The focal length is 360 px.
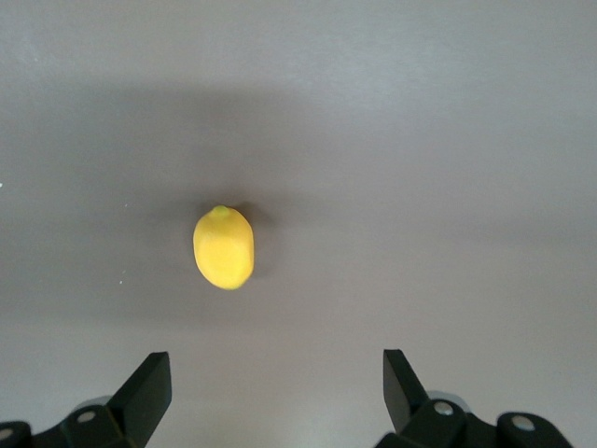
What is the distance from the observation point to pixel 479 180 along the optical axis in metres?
0.387

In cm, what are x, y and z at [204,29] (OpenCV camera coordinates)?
(-8.9, -18.2, 33.3)

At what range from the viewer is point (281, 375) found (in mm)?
482

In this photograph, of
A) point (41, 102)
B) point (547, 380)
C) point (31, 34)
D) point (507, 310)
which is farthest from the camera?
point (547, 380)

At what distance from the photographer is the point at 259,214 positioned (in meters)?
0.399

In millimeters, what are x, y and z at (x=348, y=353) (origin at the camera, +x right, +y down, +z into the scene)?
(62, 166, 469)

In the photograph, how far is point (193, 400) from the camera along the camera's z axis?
1.629ft

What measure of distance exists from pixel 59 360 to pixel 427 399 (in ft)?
1.702

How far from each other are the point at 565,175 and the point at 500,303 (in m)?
0.166

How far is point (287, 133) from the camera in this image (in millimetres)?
368

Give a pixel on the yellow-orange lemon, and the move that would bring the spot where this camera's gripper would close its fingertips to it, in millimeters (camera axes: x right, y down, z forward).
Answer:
[225,247], offset (-64, -38, 193)

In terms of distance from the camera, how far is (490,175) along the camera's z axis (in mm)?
385

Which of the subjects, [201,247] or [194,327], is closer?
[201,247]

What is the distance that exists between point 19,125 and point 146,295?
0.223 m

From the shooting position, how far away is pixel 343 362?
1.555 ft

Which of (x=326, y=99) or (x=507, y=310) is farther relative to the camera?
(x=507, y=310)

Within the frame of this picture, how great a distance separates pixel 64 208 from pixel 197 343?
223mm

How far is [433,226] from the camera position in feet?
1.329
